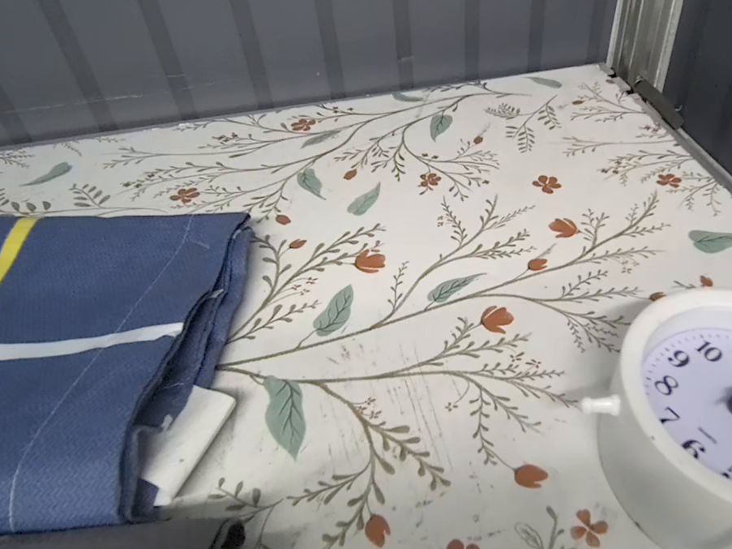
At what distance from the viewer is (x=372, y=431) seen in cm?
21.6

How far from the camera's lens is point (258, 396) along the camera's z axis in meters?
0.24

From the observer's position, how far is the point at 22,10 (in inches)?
15.89

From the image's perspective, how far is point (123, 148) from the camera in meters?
0.39

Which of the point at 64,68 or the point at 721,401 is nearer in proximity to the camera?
the point at 721,401

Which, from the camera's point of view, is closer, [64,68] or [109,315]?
[109,315]

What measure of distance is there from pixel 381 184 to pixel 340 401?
0.15 m

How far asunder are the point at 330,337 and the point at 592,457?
0.12 meters

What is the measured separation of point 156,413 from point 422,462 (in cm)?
9.9

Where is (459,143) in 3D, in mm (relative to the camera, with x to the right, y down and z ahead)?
(64, -81, 360)

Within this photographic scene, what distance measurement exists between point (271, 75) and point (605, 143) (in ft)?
0.82

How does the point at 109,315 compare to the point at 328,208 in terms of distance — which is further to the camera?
the point at 328,208

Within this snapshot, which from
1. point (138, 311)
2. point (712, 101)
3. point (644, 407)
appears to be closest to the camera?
point (644, 407)

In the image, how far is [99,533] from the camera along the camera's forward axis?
0.18 metres

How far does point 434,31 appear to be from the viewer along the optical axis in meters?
0.43

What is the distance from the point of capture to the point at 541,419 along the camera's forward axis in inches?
8.13

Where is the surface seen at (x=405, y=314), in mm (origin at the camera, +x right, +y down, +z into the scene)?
(21, 18, 257)

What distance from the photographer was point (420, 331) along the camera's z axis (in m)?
0.25

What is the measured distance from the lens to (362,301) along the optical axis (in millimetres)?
267

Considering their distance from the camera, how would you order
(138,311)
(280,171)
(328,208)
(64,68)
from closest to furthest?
(138,311), (328,208), (280,171), (64,68)

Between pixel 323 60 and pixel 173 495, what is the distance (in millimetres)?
324

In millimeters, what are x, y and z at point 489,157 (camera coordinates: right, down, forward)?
(81, -70, 344)

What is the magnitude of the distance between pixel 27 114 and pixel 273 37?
0.574ft
